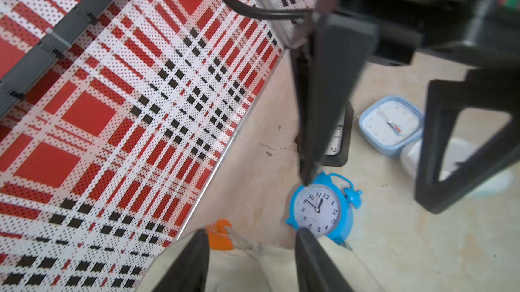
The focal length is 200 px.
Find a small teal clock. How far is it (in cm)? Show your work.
Pixel: (391, 120)
Endpoints: (375, 103), (408, 143)
Span in the image = sqrt((408 - 375)^2 + (143 - 103)^2) = 52 px
Real span ≈ 8.9 cm
Depth = focal length * real span / span in the image = 200 * 8.9 / 52 = 34.2 cm
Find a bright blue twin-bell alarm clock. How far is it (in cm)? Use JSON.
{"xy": [320, 206], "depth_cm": 36.7}
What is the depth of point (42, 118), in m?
0.378
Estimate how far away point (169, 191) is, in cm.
59.1
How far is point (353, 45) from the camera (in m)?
0.068
